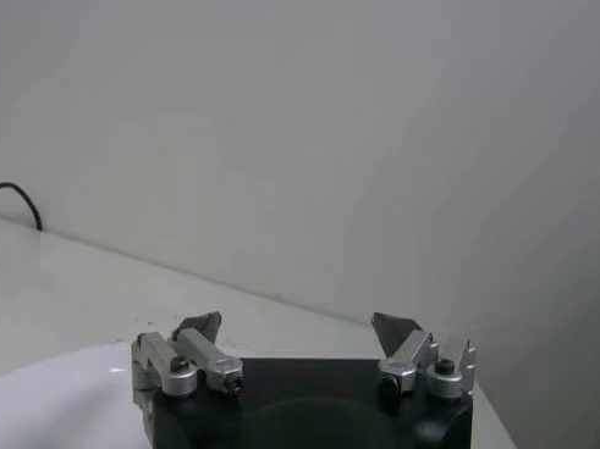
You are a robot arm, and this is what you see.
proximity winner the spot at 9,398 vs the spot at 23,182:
the spot at 9,398
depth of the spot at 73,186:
55.6 cm
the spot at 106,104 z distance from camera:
53.1 cm
